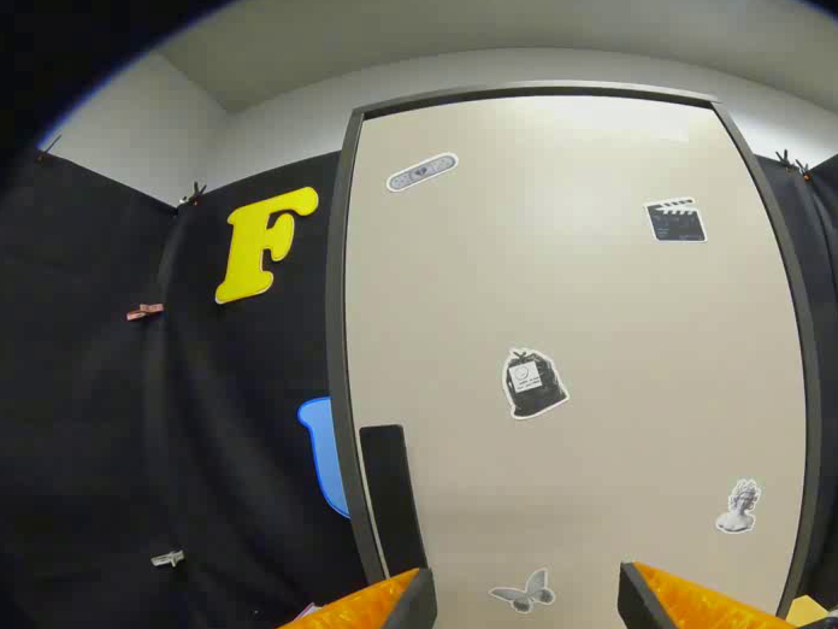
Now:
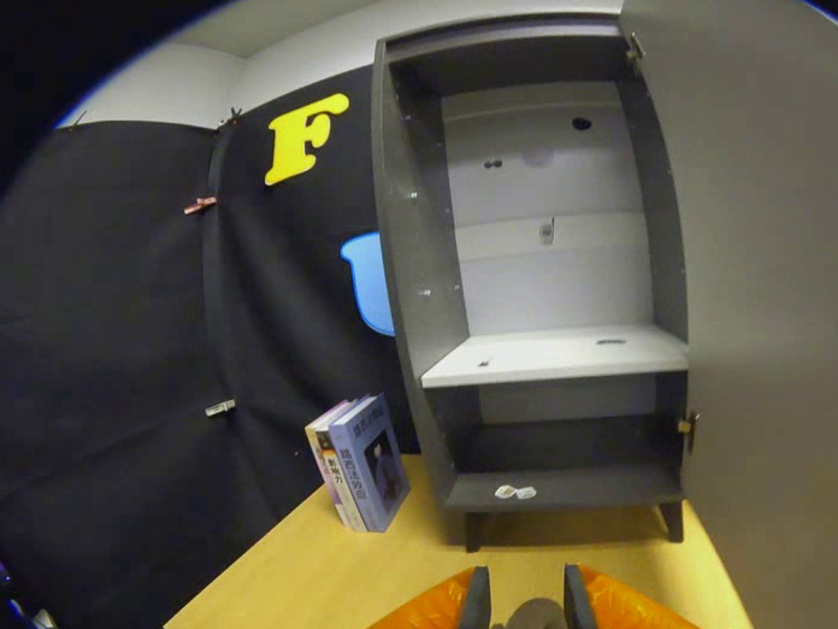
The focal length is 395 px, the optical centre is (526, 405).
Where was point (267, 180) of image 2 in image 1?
[218, 296]
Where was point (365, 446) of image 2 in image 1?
out of view
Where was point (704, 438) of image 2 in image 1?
out of view
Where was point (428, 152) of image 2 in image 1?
hidden
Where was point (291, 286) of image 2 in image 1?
[239, 430]
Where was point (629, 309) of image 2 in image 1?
hidden
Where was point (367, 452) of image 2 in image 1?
out of view
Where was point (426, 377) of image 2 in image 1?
hidden
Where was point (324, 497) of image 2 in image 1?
out of view
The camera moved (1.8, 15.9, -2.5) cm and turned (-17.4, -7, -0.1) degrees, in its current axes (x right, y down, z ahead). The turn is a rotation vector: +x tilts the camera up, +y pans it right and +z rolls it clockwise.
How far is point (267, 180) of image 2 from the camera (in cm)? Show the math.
Same point in image 1: (218, 296)
Lens distortion: too large to triangulate
Estimated depth: about 67.1 cm
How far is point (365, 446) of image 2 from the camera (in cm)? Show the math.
Same point in image 1: out of view, so can't triangulate
Estimated depth: about 65.2 cm
